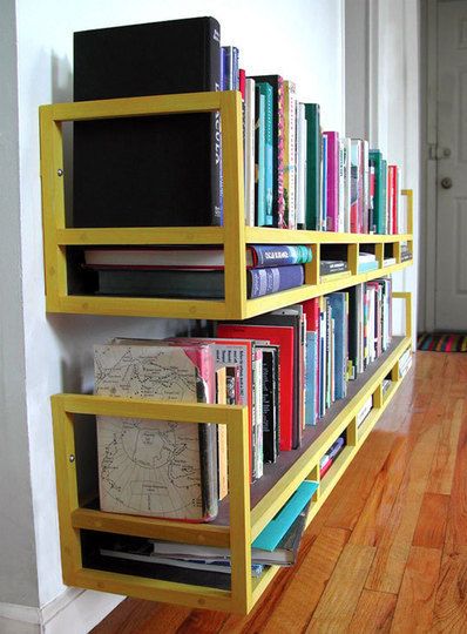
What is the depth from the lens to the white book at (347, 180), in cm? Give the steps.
Edge pixels: (347, 138), (347, 232)
Real size across the line of sight ≈ 22.6 cm
Size in pixels = 232 − 138 = 94 px
Focal length ≈ 730 px
Depth = focal length × real size ÷ size in pixels = 730 × 22.6 ÷ 94 = 175.5 cm
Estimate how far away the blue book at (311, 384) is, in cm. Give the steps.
Edge pixels: (311, 331), (311, 425)
Real size across the line of sight ≈ 19.0 cm
Size in pixels = 425 − 331 = 94 px
Depth = focal length × real size ÷ size in pixels = 730 × 19.0 ÷ 94 = 147.6 cm
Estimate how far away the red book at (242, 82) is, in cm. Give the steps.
Edge pixels: (243, 69), (243, 100)
Real size across the line of sight ≈ 4.7 cm
Size in pixels = 100 − 69 = 31 px
Depth = focal length × real size ÷ size in pixels = 730 × 4.7 ÷ 31 = 110.7 cm
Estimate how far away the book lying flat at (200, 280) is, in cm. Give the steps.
Edge pixels: (97, 285), (304, 281)
Real size across the line of sight ≈ 29.2 cm
Size in pixels = √((304 − 97)² + (285 − 281)²) = 207 px
Depth = focal length × real size ÷ size in pixels = 730 × 29.2 ÷ 207 = 103.0 cm
